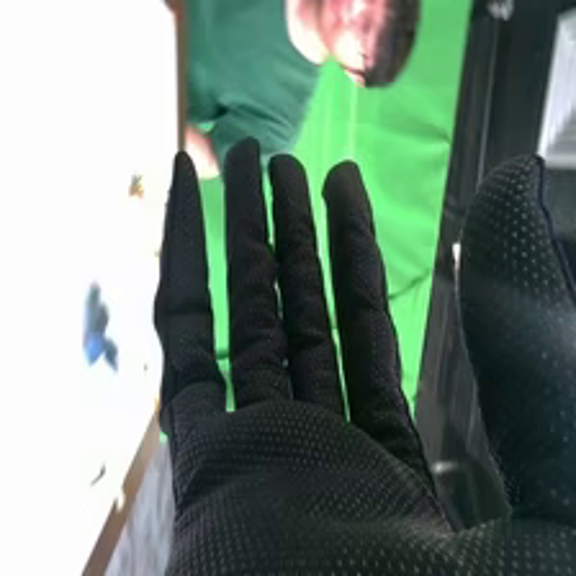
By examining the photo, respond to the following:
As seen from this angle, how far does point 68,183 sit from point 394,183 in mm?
1344

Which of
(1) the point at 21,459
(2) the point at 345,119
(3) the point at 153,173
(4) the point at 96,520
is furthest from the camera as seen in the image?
(2) the point at 345,119

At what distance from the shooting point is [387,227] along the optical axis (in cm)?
137.4

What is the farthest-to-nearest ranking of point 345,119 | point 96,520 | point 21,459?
1. point 345,119
2. point 96,520
3. point 21,459

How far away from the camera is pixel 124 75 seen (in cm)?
27.5

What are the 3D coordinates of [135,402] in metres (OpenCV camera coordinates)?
(-0.165, 0.069, 0.306)

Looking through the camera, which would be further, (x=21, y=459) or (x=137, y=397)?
(x=137, y=397)

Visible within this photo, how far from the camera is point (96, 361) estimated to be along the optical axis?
9.34 inches

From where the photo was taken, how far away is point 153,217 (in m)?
0.347

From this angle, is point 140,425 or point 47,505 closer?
point 47,505

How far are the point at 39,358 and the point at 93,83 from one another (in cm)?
12.5

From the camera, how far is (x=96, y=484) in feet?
0.782

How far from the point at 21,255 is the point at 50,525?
0.334 ft

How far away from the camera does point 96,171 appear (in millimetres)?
233

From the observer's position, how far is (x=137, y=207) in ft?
0.996

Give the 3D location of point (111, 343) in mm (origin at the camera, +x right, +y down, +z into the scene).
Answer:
(-161, 29, 259)

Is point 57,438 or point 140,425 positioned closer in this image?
point 57,438

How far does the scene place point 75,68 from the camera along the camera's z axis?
208 mm

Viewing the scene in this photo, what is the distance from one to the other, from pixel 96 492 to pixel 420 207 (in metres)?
1.413

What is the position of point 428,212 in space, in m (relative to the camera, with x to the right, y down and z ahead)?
(0.655, -0.198, 1.382)

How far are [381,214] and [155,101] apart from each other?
118.2 cm

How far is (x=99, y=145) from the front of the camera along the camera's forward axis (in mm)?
236
